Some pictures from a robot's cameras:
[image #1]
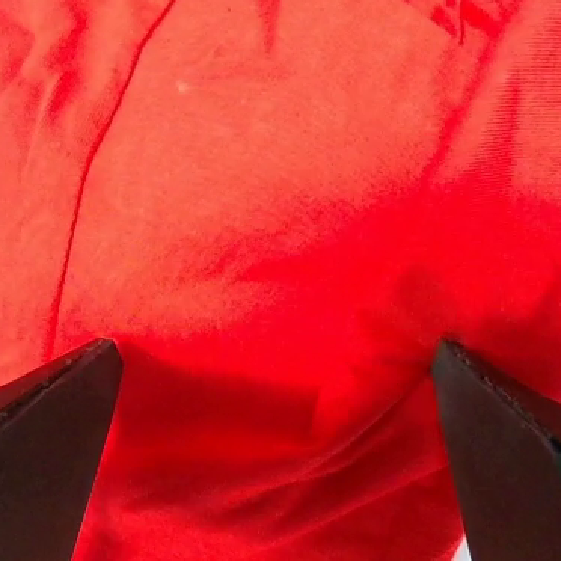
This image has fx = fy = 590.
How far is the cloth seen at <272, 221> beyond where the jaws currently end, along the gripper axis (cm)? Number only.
1.8
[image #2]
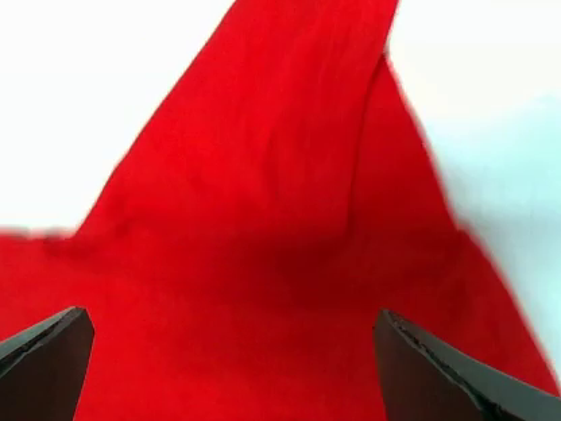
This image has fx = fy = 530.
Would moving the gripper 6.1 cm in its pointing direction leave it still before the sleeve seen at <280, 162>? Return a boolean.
True
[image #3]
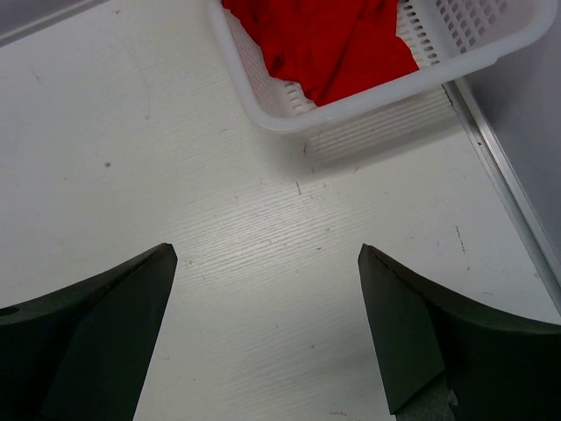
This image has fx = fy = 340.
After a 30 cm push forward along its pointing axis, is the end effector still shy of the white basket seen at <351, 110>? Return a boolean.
False
